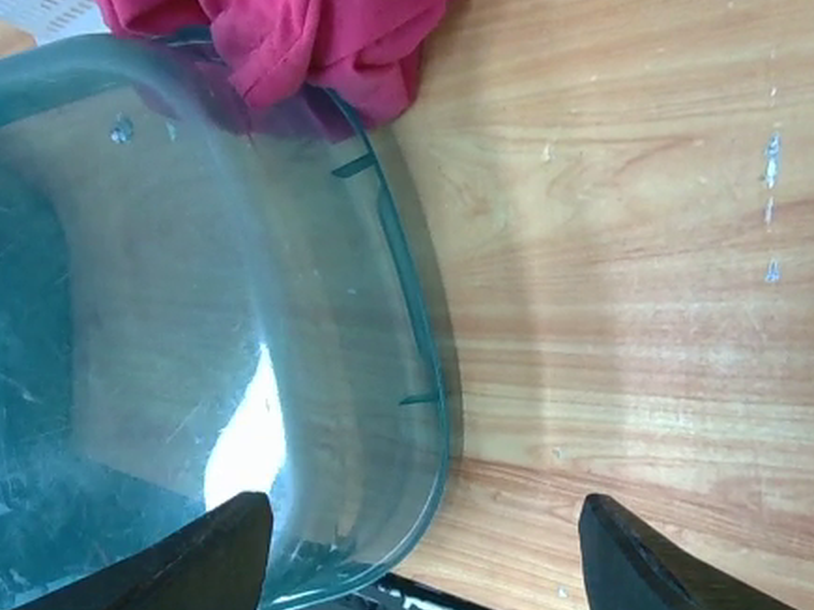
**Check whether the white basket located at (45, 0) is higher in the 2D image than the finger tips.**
yes

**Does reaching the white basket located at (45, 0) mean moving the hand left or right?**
left

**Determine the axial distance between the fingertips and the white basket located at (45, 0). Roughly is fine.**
35 centimetres

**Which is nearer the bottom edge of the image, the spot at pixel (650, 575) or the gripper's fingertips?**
the spot at pixel (650, 575)

